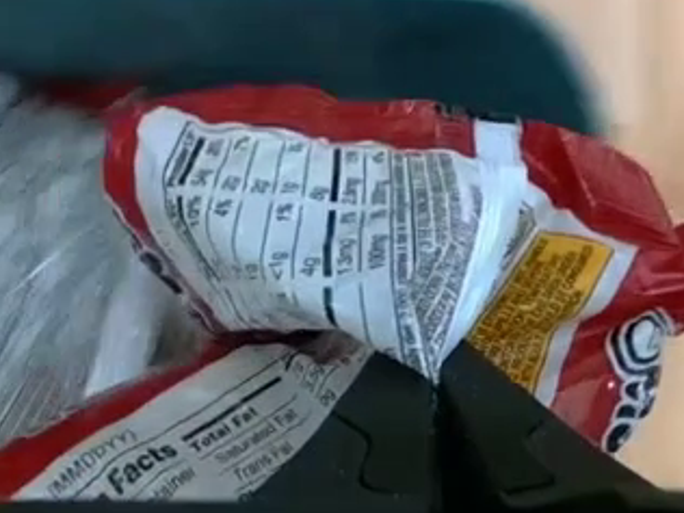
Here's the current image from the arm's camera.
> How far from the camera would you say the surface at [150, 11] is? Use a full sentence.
Along the camera's viewing axis, the surface at [150, 11] is 145 millimeters out.
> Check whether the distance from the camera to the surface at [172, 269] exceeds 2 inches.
Yes.
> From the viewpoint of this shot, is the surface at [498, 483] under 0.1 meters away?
Yes.
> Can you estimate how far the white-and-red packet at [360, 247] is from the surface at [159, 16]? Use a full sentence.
A straight line from the surface at [159, 16] to the white-and-red packet at [360, 247] would be 79 millimeters long.
